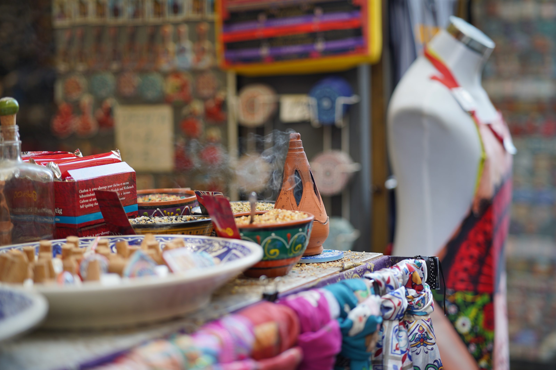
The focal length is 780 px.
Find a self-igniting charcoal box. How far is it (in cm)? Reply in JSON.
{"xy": [85, 201], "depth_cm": 118.5}
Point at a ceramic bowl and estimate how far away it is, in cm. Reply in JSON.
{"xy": [177, 228], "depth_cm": 115.2}
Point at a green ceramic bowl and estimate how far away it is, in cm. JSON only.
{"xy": [277, 244], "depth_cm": 107.6}
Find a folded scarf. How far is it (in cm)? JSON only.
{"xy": [272, 328], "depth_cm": 91.3}
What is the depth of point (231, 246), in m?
1.050
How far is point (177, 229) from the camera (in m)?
1.154
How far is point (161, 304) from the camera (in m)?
0.899
